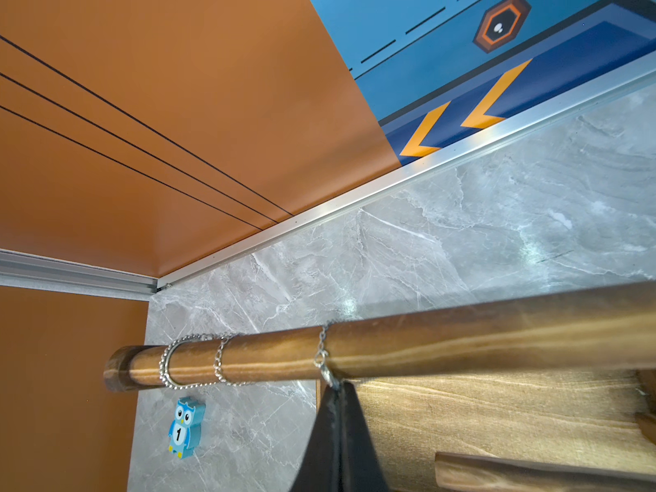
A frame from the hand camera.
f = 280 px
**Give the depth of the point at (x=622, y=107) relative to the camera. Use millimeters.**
Somewhere near 266 millimeters.

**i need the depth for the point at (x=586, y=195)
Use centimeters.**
The depth is 26.4 centimeters.

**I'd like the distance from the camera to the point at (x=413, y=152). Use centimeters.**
38.4 centimeters, roughly.

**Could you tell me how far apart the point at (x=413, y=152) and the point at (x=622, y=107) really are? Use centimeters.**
My estimate is 21.7 centimeters.

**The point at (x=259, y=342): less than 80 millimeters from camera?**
No.

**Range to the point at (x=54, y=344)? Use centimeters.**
Looks like 51.3 centimeters.

